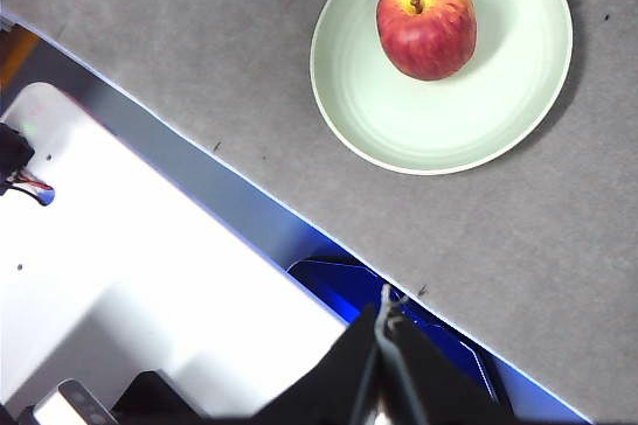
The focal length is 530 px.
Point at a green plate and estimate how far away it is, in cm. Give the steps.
Pixel: (448, 125)
Opposite edges: (311, 56), (569, 56)
Apparent size = 569 - 311 = 258 px
Physical size ≈ 19.6 cm
Distance = focal length * physical size / apparent size = 530 * 19.6 / 258 = 40.3 cm
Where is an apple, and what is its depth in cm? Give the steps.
Pixel: (427, 26)
Opposite edges: (378, 34), (474, 15)
Apparent size = sqrt((474 - 378)^2 + (34 - 15)^2) = 98 px
Physical size ≈ 6.6 cm
Distance = focal length * physical size / apparent size = 530 * 6.6 / 98 = 35.7 cm
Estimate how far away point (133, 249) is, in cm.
45.5
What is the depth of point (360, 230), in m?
0.41
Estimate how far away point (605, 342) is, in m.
0.36
